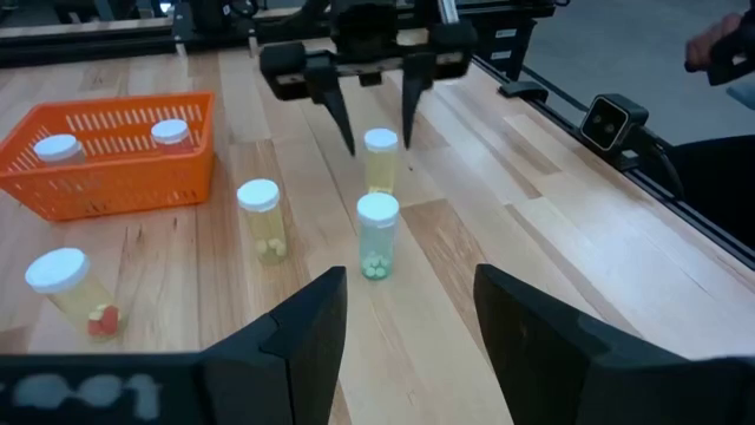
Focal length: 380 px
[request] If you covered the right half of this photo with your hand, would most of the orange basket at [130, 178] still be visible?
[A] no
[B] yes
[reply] B
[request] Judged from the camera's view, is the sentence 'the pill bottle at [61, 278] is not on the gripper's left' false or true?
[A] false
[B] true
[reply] A
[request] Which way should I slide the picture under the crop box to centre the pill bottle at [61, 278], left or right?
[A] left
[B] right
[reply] B
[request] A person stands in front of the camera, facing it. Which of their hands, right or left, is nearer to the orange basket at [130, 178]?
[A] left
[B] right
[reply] B
